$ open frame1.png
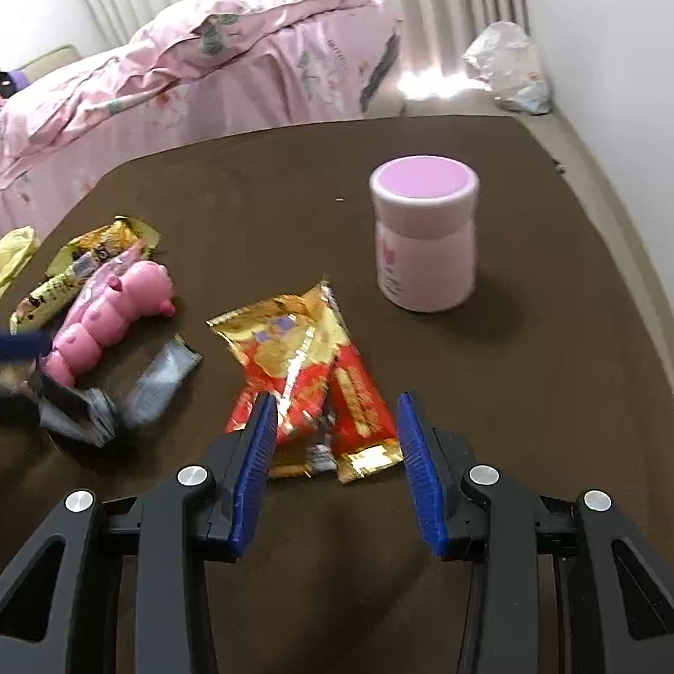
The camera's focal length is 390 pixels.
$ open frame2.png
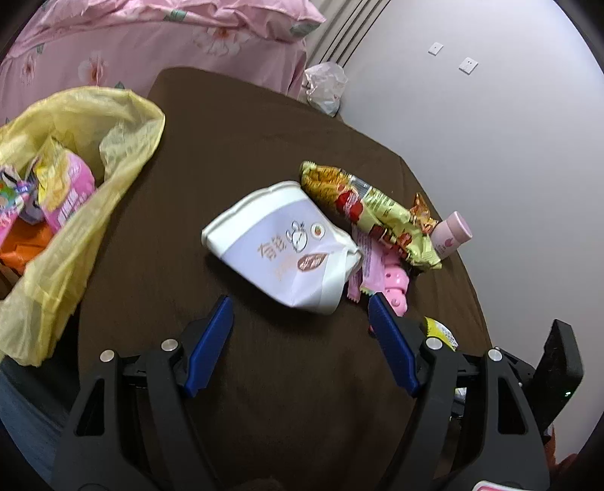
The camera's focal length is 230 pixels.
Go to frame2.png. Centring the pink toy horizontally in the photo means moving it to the left.
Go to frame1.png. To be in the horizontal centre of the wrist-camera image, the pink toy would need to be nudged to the right.
